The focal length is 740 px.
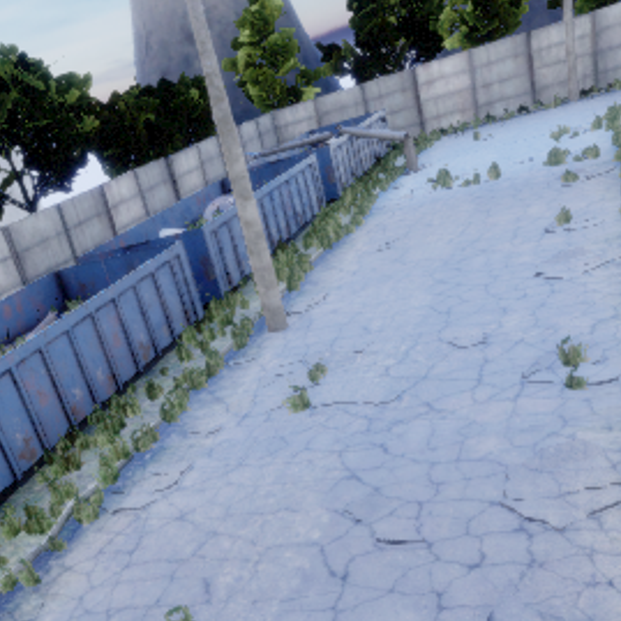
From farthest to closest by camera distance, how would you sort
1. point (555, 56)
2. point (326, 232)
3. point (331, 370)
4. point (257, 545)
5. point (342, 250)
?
point (555, 56) > point (326, 232) > point (342, 250) > point (331, 370) > point (257, 545)

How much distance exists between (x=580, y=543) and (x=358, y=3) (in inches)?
1819

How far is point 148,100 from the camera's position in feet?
119

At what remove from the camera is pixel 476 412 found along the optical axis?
1167cm

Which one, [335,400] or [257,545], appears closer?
[257,545]

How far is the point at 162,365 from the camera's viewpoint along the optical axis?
59.0ft

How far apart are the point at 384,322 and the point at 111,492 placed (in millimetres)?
7573

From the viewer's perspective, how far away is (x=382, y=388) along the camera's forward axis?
43.7ft

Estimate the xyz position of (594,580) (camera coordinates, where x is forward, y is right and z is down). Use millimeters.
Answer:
(7461, 2822, 2737)

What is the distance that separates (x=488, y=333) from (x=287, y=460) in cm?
518

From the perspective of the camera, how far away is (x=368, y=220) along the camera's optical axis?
2837cm

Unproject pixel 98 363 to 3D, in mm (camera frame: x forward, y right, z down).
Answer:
(15733, -4643, 1172)

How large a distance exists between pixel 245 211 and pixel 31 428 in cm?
705

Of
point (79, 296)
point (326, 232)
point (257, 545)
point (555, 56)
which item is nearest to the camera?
point (257, 545)

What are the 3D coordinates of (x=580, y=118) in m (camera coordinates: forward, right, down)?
(37.02, 11.45, -7.80)

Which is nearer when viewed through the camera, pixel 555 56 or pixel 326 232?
pixel 326 232

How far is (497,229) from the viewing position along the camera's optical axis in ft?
72.5

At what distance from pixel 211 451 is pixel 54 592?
397cm

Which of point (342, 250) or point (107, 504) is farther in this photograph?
point (342, 250)

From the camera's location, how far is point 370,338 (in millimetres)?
16139

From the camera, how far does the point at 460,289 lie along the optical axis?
1777 cm

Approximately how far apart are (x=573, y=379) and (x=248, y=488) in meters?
5.06

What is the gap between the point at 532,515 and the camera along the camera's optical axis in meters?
8.67
